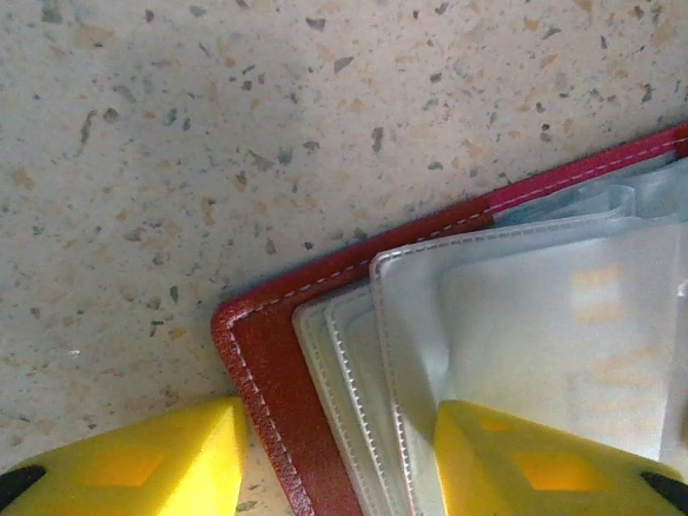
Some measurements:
range to the spot at (647, 271) (cm)	9.8
camera-nearest of the spot at (546, 171) and the spot at (159, 447)	spot at (159, 447)
the spot at (469, 203) distance from lens (cm)	9.1
